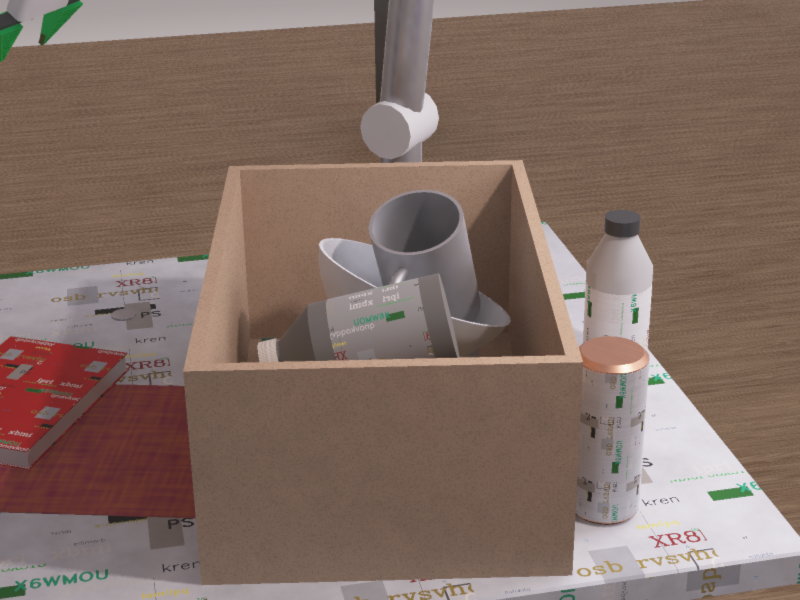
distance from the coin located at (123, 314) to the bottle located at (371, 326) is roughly 0.45 metres
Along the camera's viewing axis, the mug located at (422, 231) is 1.21 metres out.
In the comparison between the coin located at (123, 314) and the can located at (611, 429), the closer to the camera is the can.
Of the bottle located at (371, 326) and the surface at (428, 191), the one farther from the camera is the surface at (428, 191).
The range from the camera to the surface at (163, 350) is 1.33 metres.
